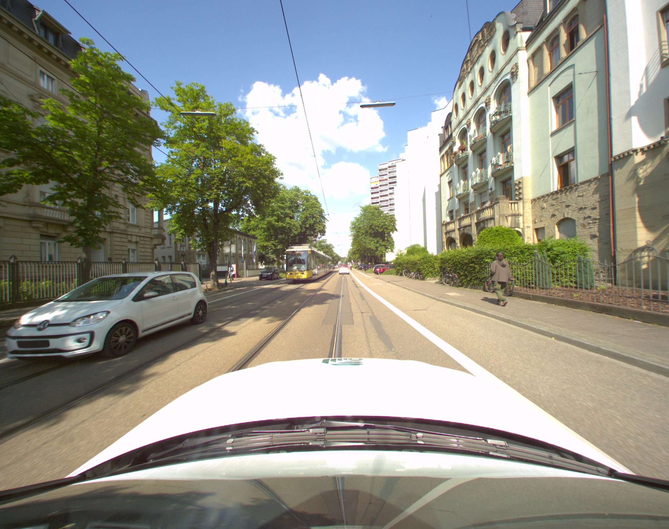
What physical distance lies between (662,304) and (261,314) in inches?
414

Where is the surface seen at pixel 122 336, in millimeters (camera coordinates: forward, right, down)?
(4470, -3871, 1301)

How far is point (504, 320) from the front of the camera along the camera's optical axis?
20.7 feet

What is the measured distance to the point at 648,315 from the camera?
5.25 meters

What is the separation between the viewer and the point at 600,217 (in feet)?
39.5

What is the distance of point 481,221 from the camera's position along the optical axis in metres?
18.6

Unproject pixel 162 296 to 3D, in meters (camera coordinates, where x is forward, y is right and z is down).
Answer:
(5.47, -3.87, 0.71)

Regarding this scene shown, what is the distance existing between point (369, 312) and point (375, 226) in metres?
37.7

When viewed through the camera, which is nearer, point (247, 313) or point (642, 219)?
point (247, 313)

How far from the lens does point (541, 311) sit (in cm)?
692

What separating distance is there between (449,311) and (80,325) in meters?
8.54

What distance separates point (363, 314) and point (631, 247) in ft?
40.1

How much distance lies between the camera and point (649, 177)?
1016cm

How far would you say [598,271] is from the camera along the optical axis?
11958mm

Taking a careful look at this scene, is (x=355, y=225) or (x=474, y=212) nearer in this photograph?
(x=474, y=212)

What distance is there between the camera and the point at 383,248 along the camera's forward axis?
4752cm

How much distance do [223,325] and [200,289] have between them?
1221 mm

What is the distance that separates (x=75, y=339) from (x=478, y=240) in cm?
1545

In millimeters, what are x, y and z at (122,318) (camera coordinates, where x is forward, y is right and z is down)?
(4502, -3887, 985)

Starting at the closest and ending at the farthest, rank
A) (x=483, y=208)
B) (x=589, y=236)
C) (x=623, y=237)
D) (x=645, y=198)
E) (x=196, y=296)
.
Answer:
(x=196, y=296) < (x=645, y=198) < (x=623, y=237) < (x=589, y=236) < (x=483, y=208)

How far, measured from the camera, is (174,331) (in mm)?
6245

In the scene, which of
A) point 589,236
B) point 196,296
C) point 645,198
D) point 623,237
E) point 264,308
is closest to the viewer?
point 196,296

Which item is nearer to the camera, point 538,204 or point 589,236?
point 589,236
